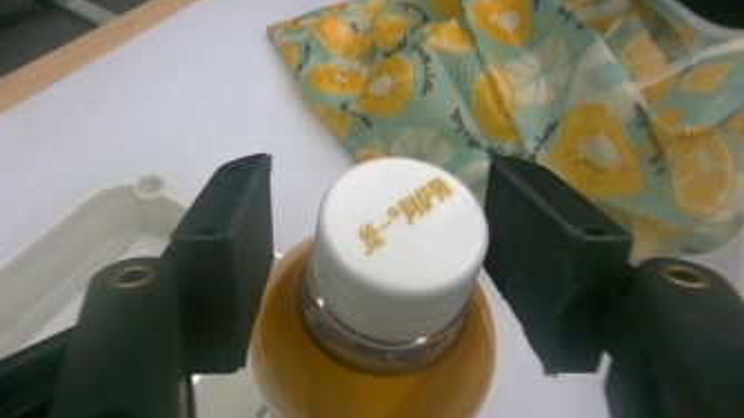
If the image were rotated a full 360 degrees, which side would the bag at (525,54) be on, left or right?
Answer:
right
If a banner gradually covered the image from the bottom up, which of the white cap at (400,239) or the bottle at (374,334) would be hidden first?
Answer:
the bottle
